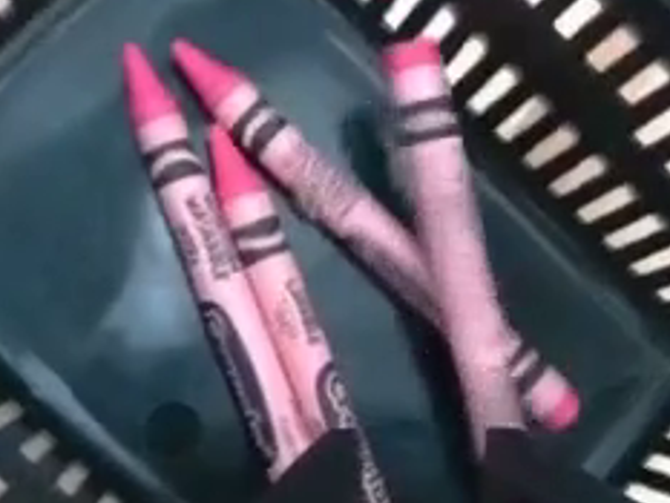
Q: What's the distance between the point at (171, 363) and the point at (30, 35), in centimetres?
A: 5.9 centimetres
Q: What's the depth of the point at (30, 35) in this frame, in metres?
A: 0.155 metres
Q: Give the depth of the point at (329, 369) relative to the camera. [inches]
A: 6.0 inches
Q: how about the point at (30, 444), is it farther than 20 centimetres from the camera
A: No
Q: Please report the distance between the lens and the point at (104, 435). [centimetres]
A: 14.9 centimetres
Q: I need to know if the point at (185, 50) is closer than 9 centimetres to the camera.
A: No
